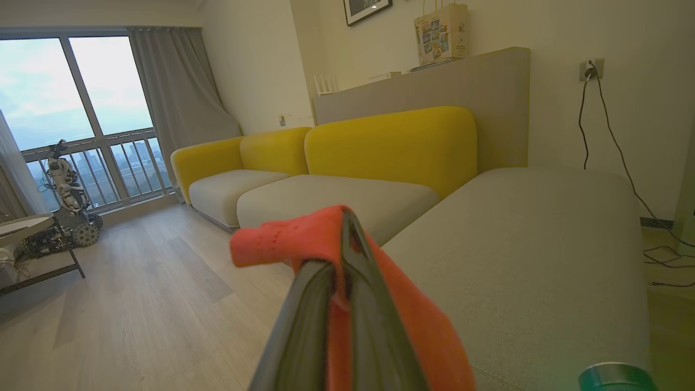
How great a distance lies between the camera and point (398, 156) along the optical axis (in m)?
1.356

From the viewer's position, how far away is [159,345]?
100.6cm

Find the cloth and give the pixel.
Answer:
[283, 241]

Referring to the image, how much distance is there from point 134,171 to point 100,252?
134.8cm

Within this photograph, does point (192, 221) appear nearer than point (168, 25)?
Yes

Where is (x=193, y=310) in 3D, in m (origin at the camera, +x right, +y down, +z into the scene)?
(-0.694, 0.569, 1.193)

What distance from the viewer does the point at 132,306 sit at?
4.239 ft

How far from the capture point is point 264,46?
249.5cm

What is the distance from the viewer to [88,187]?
9.373 feet

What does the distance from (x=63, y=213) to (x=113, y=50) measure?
6.253 feet

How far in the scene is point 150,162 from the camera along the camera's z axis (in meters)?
3.220

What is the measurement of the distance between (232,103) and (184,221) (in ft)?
5.315

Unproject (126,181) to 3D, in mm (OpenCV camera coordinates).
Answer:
(-2591, -59, 3081)

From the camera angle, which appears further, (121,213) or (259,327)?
(121,213)

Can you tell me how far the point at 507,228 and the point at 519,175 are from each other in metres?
0.487

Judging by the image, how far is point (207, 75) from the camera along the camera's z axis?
3349mm

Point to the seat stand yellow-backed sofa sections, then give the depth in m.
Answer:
(391, 141), 1.370 m

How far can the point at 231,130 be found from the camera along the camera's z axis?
3.401 metres

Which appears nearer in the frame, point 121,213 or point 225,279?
point 225,279
